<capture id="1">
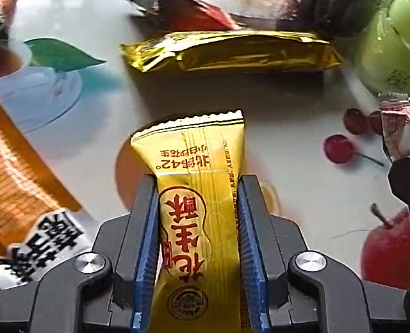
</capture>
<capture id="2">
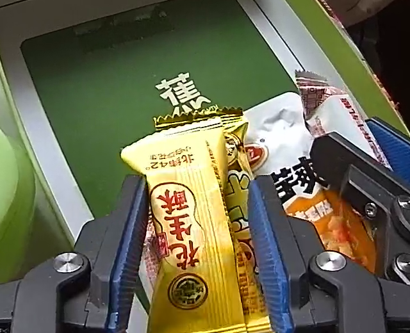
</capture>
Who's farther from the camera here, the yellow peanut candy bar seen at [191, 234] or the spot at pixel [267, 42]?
The spot at pixel [267, 42].

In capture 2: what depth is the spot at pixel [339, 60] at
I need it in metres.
0.182 m.

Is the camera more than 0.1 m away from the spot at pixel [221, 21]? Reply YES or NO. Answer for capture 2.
YES.

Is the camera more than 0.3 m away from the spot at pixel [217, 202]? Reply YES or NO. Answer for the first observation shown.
NO.

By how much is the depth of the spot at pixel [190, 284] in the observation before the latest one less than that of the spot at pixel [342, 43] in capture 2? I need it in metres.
0.067 m.

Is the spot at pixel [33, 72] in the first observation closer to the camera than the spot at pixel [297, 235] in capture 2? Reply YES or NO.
NO.

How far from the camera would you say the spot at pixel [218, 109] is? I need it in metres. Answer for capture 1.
0.207 m.

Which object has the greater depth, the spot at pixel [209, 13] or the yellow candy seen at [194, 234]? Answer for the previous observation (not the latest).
The spot at pixel [209, 13].

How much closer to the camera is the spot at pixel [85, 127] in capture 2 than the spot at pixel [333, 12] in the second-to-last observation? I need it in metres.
0.088 m.

